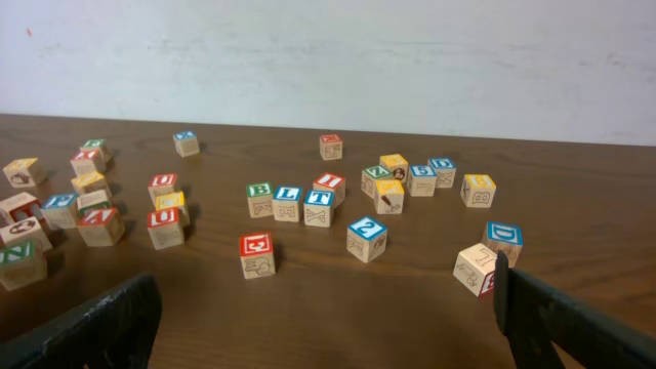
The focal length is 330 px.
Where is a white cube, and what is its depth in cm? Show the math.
Position in the image: (477, 269)
Endpoints: (471, 292), (477, 244)
Apparent size = √((477 - 471)² + (292 - 244)²) = 48 px
Actual size ≈ 4.4 cm
Depth = focal length × actual size / apparent size = 330 × 4.4 / 48 = 30.3 cm
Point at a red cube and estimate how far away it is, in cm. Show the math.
Position in the image: (256, 254)
Endpoints: (254, 234), (259, 277)
Apparent size = √((259 - 254)² + (277 - 234)²) = 43 px
Actual size ≈ 4.1 cm
Depth = focal length × actual size / apparent size = 330 × 4.1 / 43 = 31.5 cm
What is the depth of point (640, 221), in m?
0.390
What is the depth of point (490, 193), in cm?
40.3
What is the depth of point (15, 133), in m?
0.628
